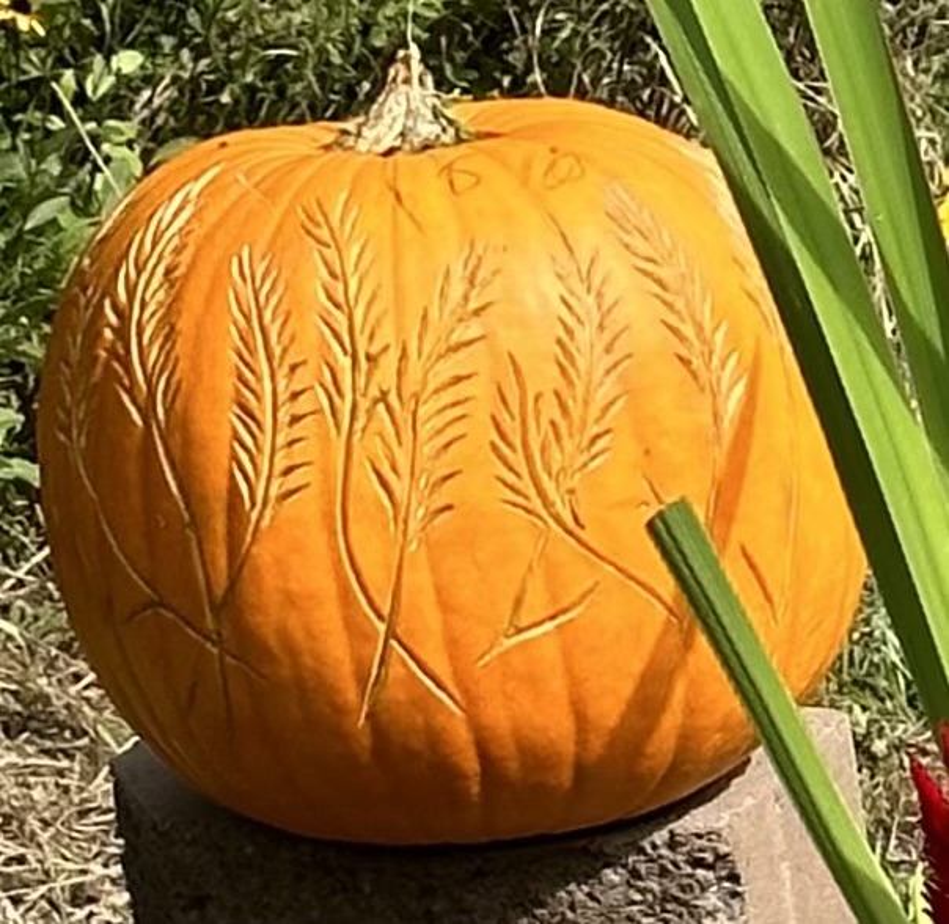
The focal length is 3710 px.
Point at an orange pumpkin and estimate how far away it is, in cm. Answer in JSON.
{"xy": [436, 470], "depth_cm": 159.7}
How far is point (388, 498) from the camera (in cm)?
160.2
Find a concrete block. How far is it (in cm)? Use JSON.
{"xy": [490, 885], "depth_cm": 171.9}
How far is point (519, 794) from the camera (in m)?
1.65
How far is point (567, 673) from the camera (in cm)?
162.3
